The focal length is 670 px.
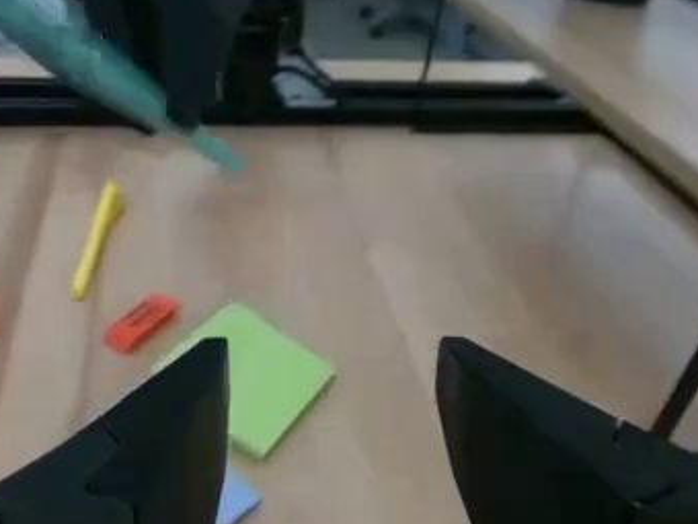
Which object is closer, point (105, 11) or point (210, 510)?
point (210, 510)

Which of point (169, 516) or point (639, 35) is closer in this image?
point (169, 516)

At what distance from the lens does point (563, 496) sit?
0.239 feet

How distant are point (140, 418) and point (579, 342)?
0.403 metres

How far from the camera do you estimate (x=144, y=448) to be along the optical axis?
6.6 cm

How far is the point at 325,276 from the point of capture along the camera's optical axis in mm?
458

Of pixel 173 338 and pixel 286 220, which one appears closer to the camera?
pixel 173 338

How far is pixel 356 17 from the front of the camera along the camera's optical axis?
11.685ft

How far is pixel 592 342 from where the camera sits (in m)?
0.441

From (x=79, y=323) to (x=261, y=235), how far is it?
0.499ft

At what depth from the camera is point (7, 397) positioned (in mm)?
333

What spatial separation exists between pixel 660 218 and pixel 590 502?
567mm

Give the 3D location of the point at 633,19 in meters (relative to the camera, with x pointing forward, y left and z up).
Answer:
(0.527, -0.213, 0.184)

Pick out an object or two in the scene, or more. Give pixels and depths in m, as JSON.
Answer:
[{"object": "table", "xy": [50, 159], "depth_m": 0.535}]

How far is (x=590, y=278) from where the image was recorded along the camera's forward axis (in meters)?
0.499

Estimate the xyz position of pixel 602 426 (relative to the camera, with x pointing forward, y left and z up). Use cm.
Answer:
(7.7, -2.7, -1.8)

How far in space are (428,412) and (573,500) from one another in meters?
0.307

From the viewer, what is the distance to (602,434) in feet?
0.245
